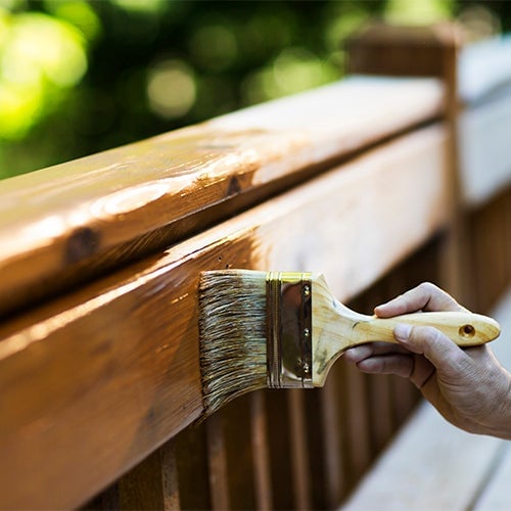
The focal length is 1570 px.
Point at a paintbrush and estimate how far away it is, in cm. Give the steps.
Location: (293, 331)
Edge pixels: (199, 335), (496, 323)
Apparent size = √((496 - 199)² + (335 - 323)²) = 297 px
Actual size ≈ 19.5 cm
Distance from the camera = focal length × actual size / apparent size = 1570 × 19.5 / 297 = 103.1 cm
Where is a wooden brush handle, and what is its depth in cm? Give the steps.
Location: (437, 320)
Edge pixels: (353, 328), (499, 327)
Apparent size = √((499 - 353)² + (328 - 327)²) = 146 px
Actual size ≈ 9.6 cm
Distance from the camera = focal length × actual size / apparent size = 1570 × 9.6 / 146 = 103.2 cm
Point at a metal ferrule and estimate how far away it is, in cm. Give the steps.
Location: (289, 330)
Edge pixels: (288, 272), (290, 387)
Apparent size = √((290 - 288)² + (387 - 272)²) = 115 px
Actual size ≈ 7.6 cm
Distance from the camera = focal length × actual size / apparent size = 1570 × 7.6 / 115 = 103.8 cm
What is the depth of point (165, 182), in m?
0.97
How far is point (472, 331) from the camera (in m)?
1.03
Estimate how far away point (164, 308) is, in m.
0.97
